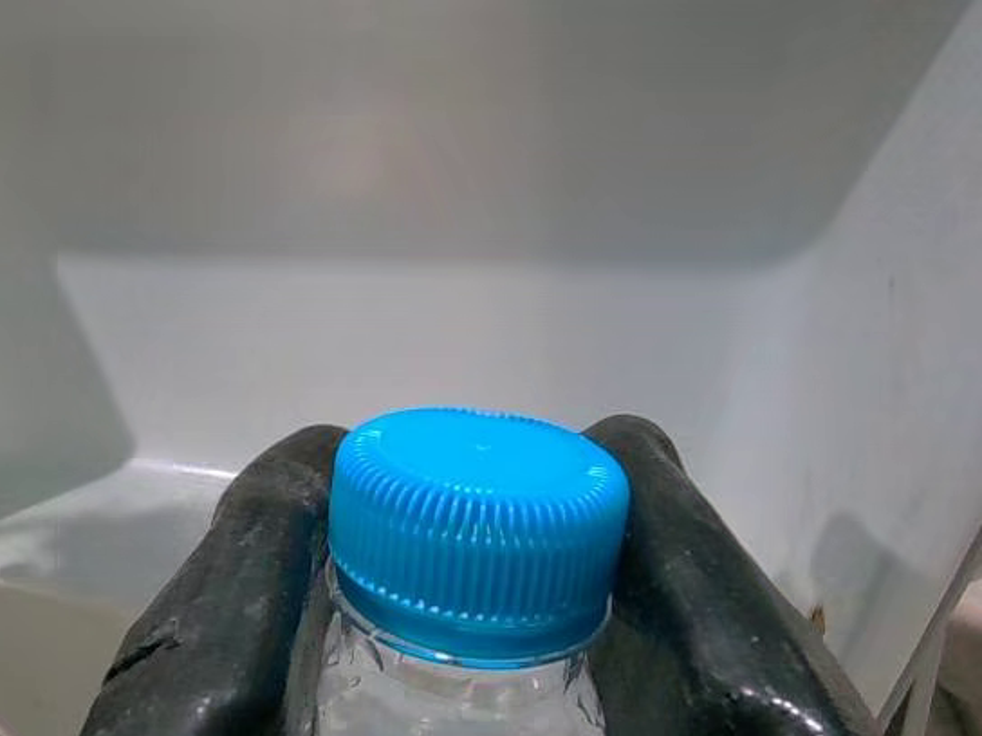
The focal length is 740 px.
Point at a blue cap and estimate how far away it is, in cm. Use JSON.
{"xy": [479, 522], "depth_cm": 6.5}
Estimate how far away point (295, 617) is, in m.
0.07
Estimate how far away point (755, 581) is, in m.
0.06
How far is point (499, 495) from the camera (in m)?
0.07
